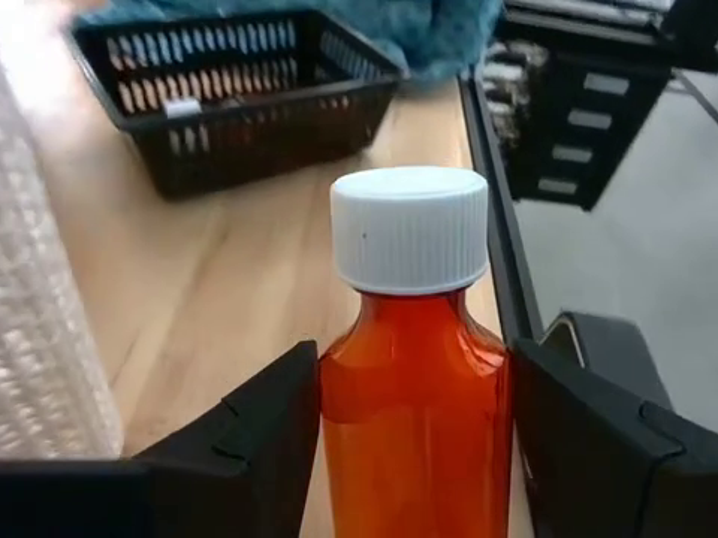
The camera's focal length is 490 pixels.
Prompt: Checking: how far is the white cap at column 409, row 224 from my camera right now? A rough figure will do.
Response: 9 centimetres.

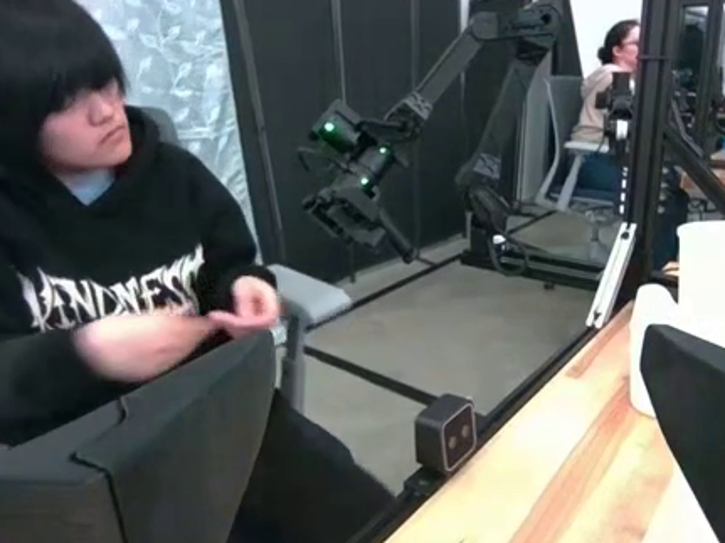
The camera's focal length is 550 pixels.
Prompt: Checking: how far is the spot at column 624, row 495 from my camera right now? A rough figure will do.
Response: 39 centimetres.

